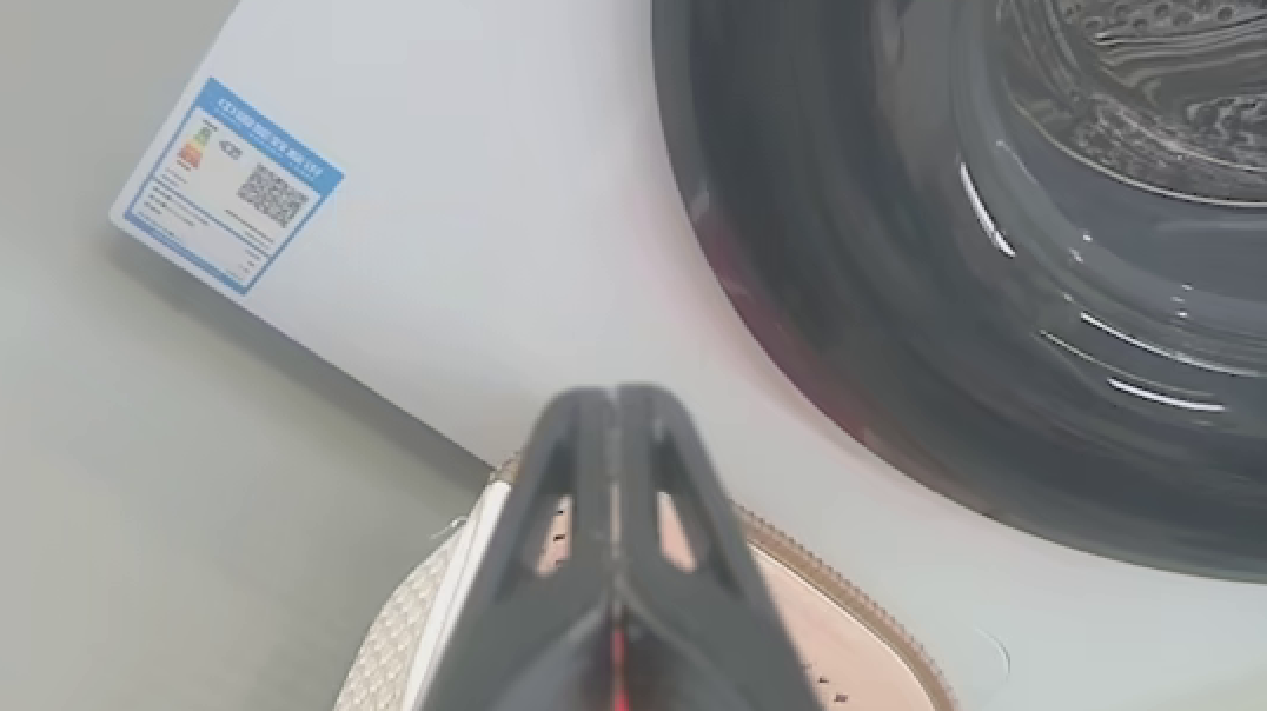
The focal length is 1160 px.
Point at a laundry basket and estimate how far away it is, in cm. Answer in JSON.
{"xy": [879, 688], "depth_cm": 56.6}
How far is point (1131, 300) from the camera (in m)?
0.438
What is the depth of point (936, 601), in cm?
61.9
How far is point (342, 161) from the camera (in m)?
0.490
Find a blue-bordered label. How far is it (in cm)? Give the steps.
Position in the image: (241, 182)
Edge pixels: (164, 147), (295, 232)
Size in pixels = sqrt((295 - 164)**2 + (232 - 147)**2) = 156 px
Real size ~ 6.6 cm
Depth = focal length * real size / size in pixels = 1160 * 6.6 / 156 = 49.1 cm
